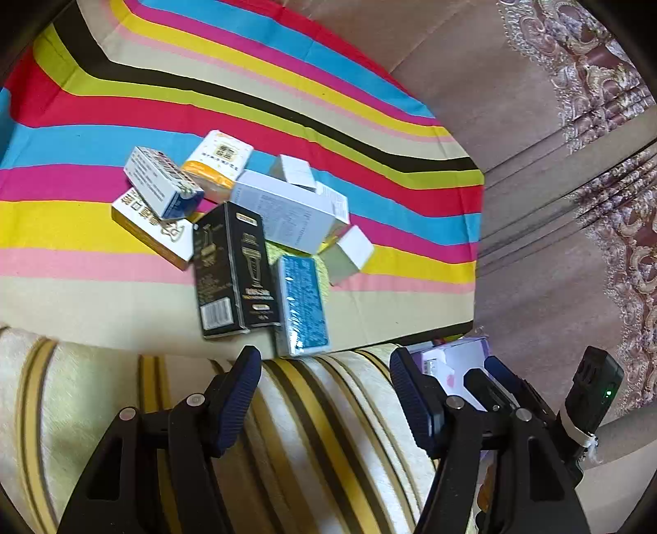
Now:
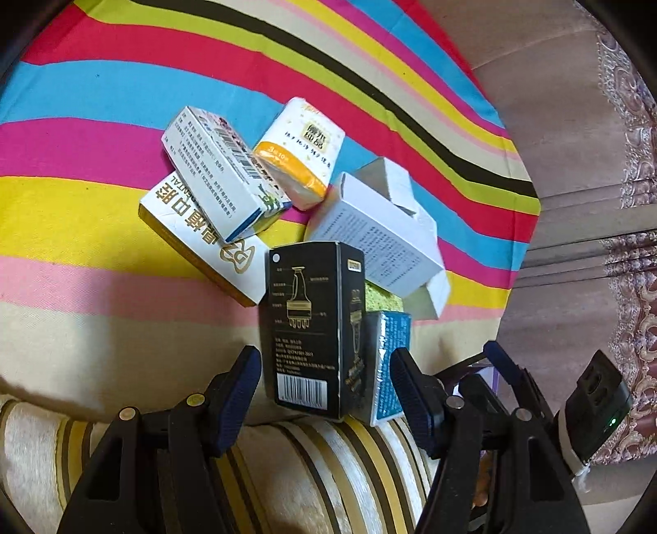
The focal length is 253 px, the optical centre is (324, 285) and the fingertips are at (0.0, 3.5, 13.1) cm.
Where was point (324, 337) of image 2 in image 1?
[223, 264]
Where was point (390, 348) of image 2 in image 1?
[295, 283]
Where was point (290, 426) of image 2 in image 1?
[221, 358]
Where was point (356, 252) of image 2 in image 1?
[250, 212]
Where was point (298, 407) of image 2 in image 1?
[216, 330]
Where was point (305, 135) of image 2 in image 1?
[217, 152]
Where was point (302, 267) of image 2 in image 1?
[209, 225]
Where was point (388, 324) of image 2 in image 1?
[287, 264]
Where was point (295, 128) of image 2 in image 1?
[209, 149]
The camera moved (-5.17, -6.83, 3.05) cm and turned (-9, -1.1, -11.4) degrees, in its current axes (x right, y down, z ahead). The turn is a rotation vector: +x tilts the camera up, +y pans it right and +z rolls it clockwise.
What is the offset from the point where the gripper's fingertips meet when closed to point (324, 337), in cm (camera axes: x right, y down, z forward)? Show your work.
Match in image 1: (223, 264)
Lens distortion: small
Corrected for the turn = (223, 264) rotated by (9, 1.1, 11.4) degrees = (236, 204)
Shift in y = 204 - 337 = -133 px
Pixels from centre = 204 - 285 = -81 px
Depth = (focal length × move down - pixels from centre × move ahead) / shift = (253 × (-6.83) - (-81) × 3.05) / (-133) = (-1727.99 - (-247.05)) / (-133) = -1480.94 / (-133) = 11.1 cm
Right of the camera = (x - centre x) × depth / focal length = (324 - 324) × 11.1 / 253 = 0.0 cm
Down from the camera = (y - centre y) × depth / focal length = (337 - 285) × 11.1 / 253 = 2.3 cm
From the fingertips = (right, down, depth) - fingertips = (0.0, 2.3, 11.1) - (0.0, 3.5, 13.1) = (0.0, -1.2, -2.0) cm
If I closed now, would that point be between the fingertips? maybe
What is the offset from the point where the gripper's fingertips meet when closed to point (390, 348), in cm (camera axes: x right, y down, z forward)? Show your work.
Match in image 1: (295, 283)
Lens distortion: small
Corrected for the turn = (295, 283) rotated by (9, 1.1, 11.4) degrees = (304, 238)
Shift in y = 238 - 348 = -110 px
Pixels from centre = 238 - 285 = -47 px
Depth = (focal length × move down - pixels from centre × move ahead) / shift = (253 × (-6.83) - (-47) × 3.05) / (-110) = (-1727.99 - (-143.35)) / (-110) = -1584.64 / (-110) = 14.4 cm
Right of the camera ≈ 4.0 cm
Down from the camera ≈ 3.8 cm
From the fingertips = (right, down, depth) - fingertips = (4.0, 3.8, 14.4) - (0.0, 3.5, 13.1) = (4.0, 0.3, 1.3) cm
If I closed now, would that point be between the fingertips? maybe
